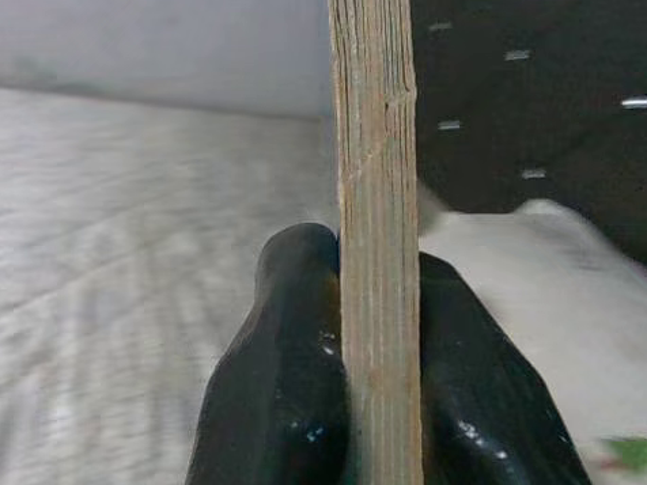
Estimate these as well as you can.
<question>what is distance of the spot at column 74, row 235 to the camera
(A) 33.8 centimetres
(B) 21.7 centimetres
(C) 52.6 centimetres
(D) 81.8 centimetres</question>
<answer>D</answer>
<question>Estimate depth: the spot at column 630, row 415.
(A) 31.4 centimetres
(B) 54.0 centimetres
(C) 160.4 centimetres
(D) 93.1 centimetres</question>
<answer>B</answer>
<question>which is nearer, the spot at column 212, row 421 or the spot at column 21, row 260
(A) the spot at column 21, row 260
(B) the spot at column 212, row 421</question>
<answer>B</answer>
